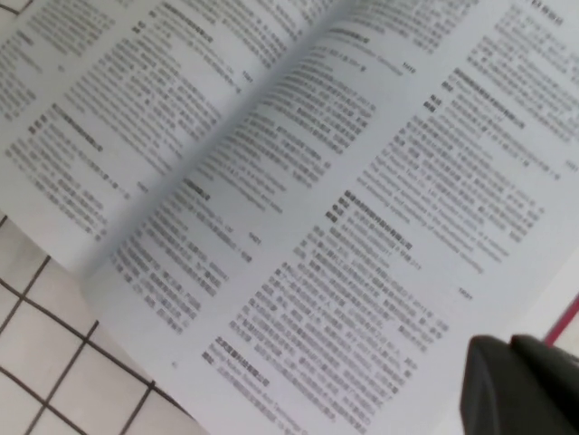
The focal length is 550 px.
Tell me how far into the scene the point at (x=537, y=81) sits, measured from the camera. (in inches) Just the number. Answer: 11.5
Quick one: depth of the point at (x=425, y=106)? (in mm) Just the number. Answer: 293
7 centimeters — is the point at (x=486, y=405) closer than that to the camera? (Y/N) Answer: N.
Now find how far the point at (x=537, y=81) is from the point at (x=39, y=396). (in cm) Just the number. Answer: 31.9
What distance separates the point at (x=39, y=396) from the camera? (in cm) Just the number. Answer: 30.7
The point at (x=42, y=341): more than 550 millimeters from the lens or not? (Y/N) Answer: N.
